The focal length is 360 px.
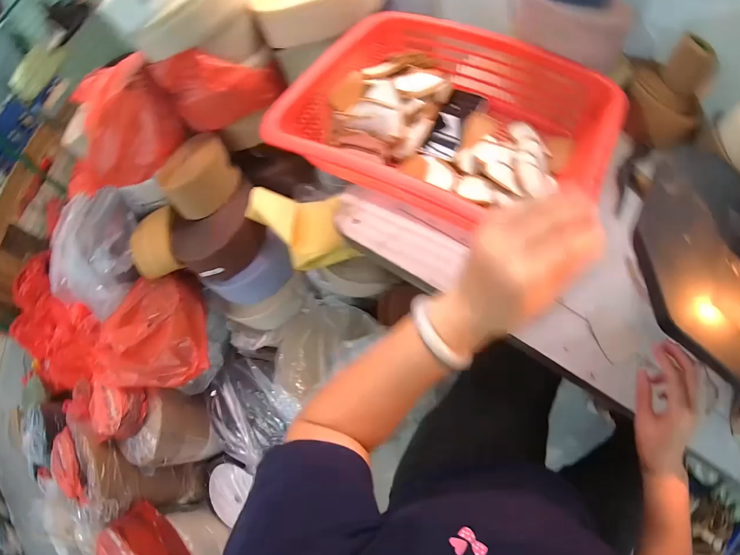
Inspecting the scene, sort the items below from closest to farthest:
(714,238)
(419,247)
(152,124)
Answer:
1. (714,238)
2. (419,247)
3. (152,124)

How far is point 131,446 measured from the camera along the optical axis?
77.7 centimetres

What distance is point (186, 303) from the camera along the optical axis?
2.669ft

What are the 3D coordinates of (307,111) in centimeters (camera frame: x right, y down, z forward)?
(-9.6, -23.6, 46.9)

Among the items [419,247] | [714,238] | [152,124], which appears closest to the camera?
[714,238]

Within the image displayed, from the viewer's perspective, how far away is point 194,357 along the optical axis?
816 millimetres

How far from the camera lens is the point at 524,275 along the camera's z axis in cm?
23.4

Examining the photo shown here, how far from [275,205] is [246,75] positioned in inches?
10.52

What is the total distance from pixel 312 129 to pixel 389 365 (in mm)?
352

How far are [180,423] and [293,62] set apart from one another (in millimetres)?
1004

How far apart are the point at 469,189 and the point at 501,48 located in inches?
8.77

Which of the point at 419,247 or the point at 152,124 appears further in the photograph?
the point at 152,124

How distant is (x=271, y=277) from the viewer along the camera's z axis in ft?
2.590

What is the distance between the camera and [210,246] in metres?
0.720

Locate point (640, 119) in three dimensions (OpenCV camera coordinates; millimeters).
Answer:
(421, -273, 418)

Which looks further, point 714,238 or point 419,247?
point 419,247

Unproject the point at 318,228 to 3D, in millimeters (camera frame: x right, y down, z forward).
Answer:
(-95, -91, 654)

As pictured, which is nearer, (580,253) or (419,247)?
(580,253)

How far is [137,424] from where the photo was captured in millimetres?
781

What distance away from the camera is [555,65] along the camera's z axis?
15.16 inches

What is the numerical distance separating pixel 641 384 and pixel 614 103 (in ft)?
1.133

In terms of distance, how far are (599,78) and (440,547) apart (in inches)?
21.34

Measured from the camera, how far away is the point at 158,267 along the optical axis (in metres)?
0.746
